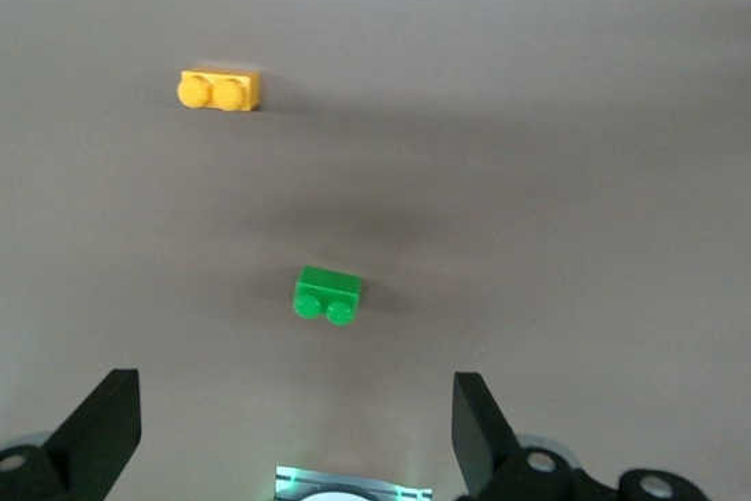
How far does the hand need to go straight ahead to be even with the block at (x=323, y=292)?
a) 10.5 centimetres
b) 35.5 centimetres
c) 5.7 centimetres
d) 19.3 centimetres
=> b
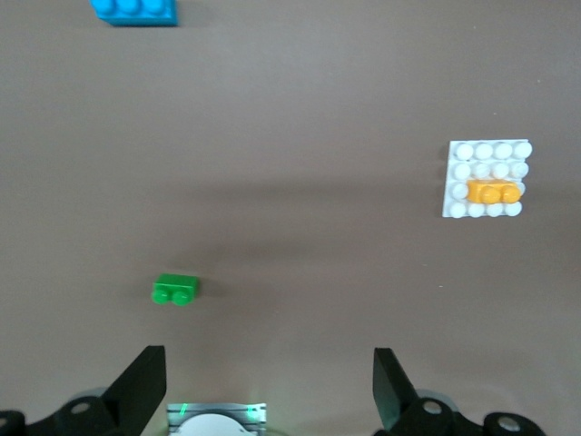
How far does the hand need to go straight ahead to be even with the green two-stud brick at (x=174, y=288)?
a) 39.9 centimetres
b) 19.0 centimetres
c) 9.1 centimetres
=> a
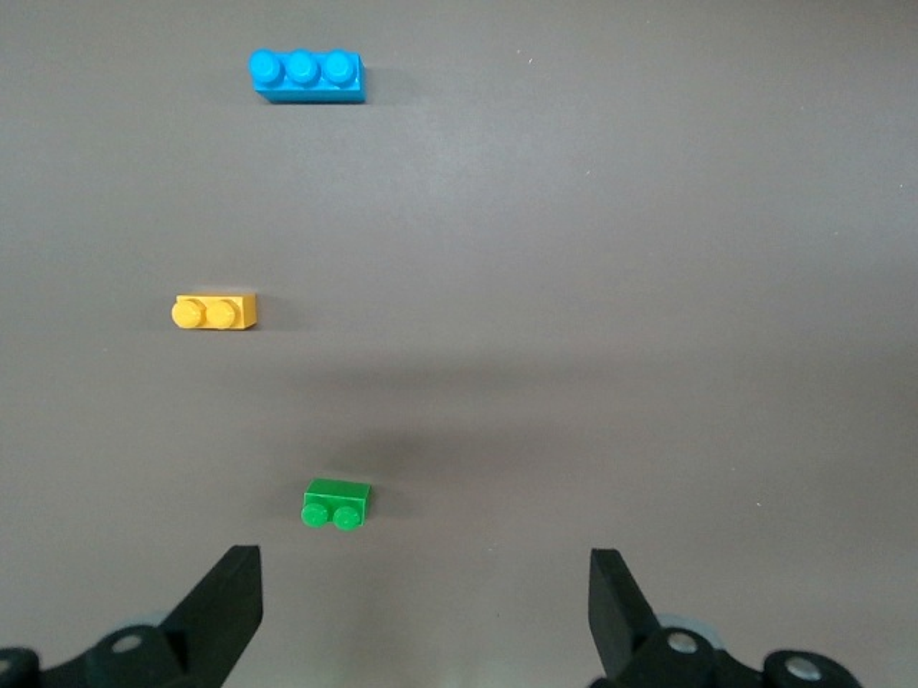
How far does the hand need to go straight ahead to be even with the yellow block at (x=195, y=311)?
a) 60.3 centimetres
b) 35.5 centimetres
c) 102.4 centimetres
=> b
